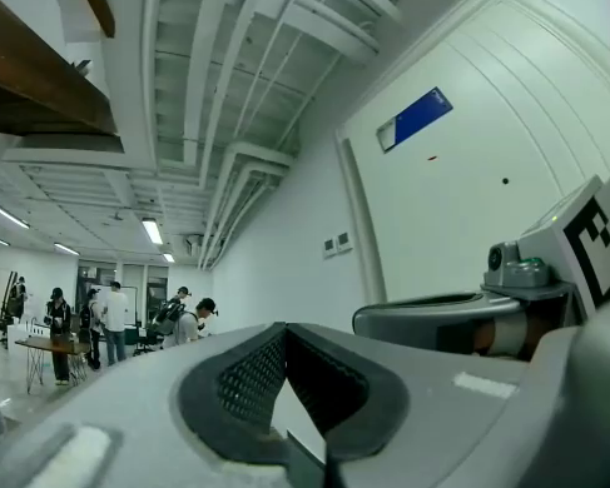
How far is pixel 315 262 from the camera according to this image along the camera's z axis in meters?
1.084

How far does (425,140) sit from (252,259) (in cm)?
190.9

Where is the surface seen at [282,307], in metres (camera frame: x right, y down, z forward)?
(-0.164, 0.481, 1.386)

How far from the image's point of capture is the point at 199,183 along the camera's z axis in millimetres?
1445

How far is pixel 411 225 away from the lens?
560 mm

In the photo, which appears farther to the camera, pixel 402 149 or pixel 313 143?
pixel 313 143

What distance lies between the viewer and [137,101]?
2.225ft

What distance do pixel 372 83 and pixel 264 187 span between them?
1.125 meters

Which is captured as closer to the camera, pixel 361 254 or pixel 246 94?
pixel 361 254

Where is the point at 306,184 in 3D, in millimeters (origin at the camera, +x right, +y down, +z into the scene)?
(12, -390, 1202)

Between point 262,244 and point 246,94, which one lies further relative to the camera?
point 262,244

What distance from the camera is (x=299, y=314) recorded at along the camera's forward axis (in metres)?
1.177

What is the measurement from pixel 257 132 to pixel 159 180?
3.285ft

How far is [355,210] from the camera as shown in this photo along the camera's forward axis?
82.0 cm

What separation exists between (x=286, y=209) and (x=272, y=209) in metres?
0.283

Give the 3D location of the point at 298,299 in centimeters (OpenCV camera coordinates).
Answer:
(-3.7, 36.3, 120.2)

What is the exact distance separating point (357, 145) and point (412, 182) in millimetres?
308

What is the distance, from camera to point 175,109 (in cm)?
99.5

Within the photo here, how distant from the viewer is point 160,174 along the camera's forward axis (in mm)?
1381

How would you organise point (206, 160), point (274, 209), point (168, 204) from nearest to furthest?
point (206, 160) < point (274, 209) < point (168, 204)

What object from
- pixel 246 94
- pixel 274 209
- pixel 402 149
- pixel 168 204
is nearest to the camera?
pixel 402 149

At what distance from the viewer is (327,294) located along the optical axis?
96.9cm

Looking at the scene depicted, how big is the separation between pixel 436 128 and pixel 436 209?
10.37 inches
